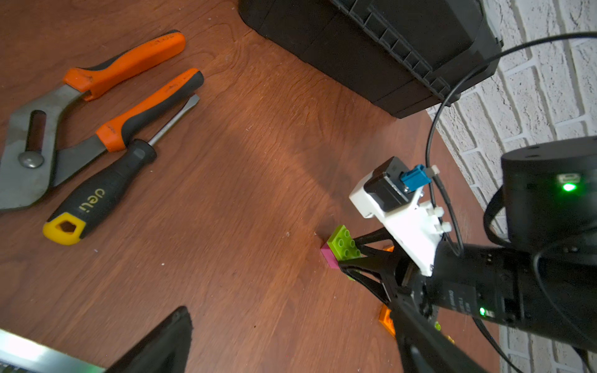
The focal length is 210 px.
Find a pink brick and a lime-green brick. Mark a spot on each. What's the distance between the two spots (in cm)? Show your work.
Pink brick: at (329, 258), depth ≈ 28.4 cm
Lime-green brick: at (344, 247), depth ≈ 28.1 cm
Offset across the image ≈ 2.4 cm
Depth offset = 28.4 − 28.1 = 0.3 cm
Total distance = √(offset across the image² + depth offset²) = √(2.4² + 0.3²) = 2.4 cm
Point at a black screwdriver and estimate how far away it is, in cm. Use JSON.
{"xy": [106, 190], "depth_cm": 15.1}
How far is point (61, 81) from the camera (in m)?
0.164
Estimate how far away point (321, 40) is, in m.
0.286
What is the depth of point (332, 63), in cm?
32.8
